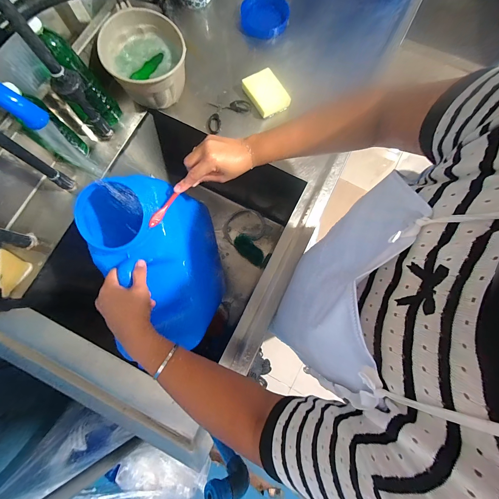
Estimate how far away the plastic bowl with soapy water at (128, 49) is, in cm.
56.0
